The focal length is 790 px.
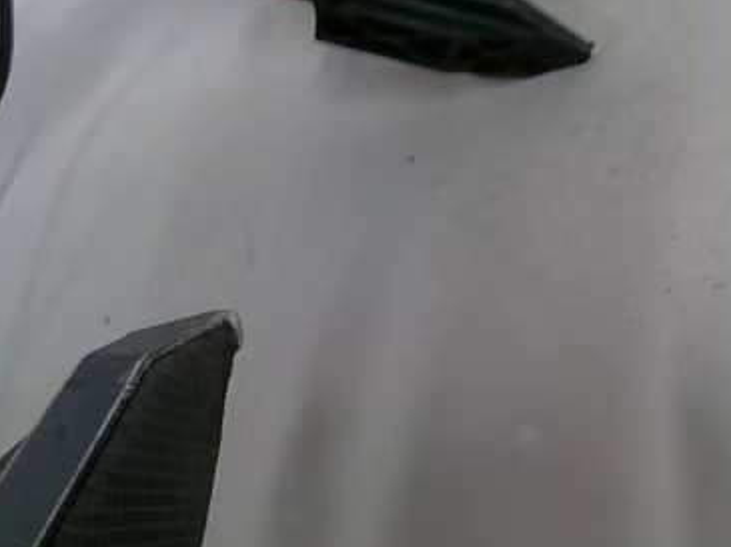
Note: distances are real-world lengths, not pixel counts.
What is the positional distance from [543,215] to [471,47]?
58mm

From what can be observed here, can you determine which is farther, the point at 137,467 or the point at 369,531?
the point at 369,531

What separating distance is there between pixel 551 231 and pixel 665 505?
0.069 m

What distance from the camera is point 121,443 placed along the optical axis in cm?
6.9

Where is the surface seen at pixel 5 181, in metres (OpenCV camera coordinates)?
(-0.124, -0.031, 0.282)

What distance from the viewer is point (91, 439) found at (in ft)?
0.221

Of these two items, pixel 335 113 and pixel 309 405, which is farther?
pixel 335 113

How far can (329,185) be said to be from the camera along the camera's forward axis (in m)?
0.218

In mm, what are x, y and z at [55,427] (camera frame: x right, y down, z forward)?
(-27, 13, 70)

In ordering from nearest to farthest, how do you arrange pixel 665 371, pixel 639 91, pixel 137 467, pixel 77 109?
pixel 137 467
pixel 665 371
pixel 639 91
pixel 77 109

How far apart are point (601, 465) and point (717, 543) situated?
0.99 inches

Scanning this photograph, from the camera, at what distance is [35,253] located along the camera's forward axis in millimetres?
254

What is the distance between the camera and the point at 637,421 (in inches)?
5.84

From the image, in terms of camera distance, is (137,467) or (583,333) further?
(583,333)

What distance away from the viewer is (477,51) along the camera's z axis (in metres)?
0.215

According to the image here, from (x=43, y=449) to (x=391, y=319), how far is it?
12.3 cm

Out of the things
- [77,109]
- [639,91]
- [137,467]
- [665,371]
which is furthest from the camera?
[77,109]

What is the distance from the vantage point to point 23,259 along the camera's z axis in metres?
0.255

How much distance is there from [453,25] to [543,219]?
0.062 m

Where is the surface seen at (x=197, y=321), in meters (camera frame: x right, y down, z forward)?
(-0.020, 0.006, 0.098)

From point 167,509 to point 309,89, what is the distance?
182 millimetres

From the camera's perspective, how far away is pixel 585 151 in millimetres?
191

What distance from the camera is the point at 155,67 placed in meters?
0.282
